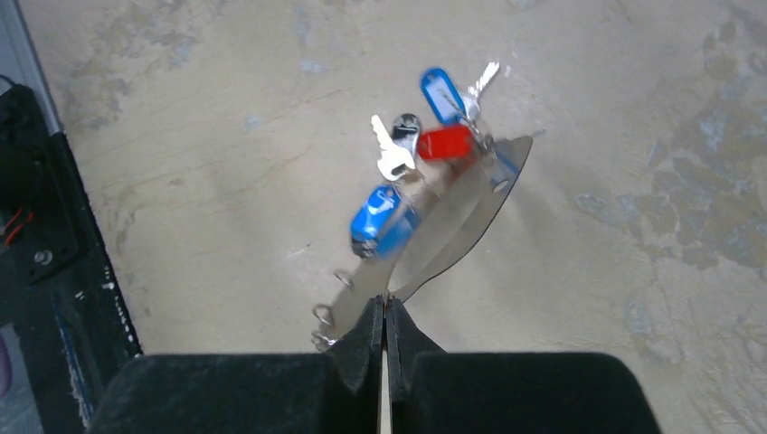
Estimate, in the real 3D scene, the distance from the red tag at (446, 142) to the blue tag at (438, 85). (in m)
About 0.048 meters
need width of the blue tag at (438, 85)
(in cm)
About 2.1 centimeters
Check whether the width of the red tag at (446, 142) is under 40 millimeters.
Yes
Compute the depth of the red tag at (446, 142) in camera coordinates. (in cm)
About 28.2 centimeters
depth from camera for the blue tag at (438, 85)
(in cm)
About 29.6 centimeters
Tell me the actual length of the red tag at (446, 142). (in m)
About 0.040 meters
